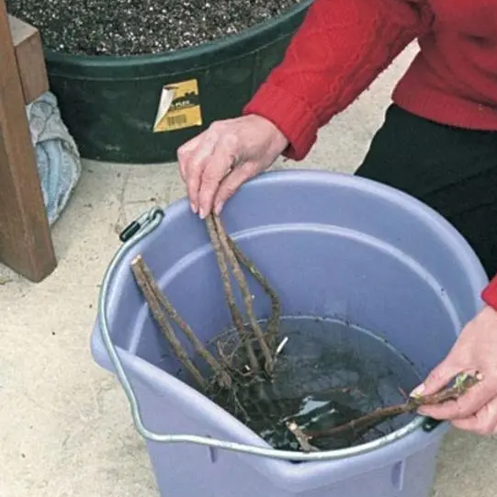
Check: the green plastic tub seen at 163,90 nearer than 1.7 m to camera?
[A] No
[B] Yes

A

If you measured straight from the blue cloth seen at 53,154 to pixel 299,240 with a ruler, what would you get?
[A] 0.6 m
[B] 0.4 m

A

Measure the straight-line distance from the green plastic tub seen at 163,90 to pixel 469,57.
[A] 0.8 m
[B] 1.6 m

A

